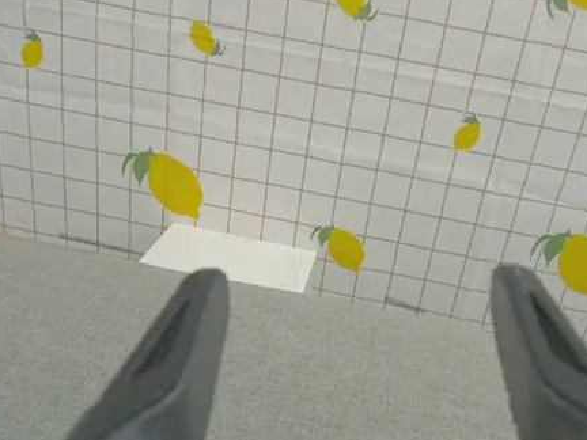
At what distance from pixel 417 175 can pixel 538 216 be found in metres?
0.18

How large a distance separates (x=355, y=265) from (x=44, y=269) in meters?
0.60

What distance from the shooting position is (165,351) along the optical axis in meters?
0.09

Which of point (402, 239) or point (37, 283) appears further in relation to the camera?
point (402, 239)

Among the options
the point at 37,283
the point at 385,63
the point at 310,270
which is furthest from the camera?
the point at 310,270

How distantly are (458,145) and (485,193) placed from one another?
78 mm

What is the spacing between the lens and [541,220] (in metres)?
0.90

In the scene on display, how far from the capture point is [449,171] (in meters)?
0.90

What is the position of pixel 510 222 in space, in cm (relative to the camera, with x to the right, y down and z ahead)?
(30.0, 0.2, 91.2)

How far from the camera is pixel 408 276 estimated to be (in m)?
0.97

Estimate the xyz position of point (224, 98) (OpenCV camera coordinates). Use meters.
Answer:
(-0.093, -0.165, 0.914)

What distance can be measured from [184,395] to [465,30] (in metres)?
0.81

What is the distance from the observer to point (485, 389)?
370 mm

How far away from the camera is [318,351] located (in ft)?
1.28

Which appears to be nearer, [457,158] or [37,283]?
[37,283]

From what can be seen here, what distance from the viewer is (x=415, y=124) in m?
0.88

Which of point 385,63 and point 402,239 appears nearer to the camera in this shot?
point 385,63

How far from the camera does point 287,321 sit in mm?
416

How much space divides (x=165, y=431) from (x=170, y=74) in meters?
0.87

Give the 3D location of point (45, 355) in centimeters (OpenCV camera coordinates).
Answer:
(-13.0, 7.1, 35.3)

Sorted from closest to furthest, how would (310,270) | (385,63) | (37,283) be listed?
(37,283) → (385,63) → (310,270)

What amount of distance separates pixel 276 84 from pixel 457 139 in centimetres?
25.1

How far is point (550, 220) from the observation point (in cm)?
90.0
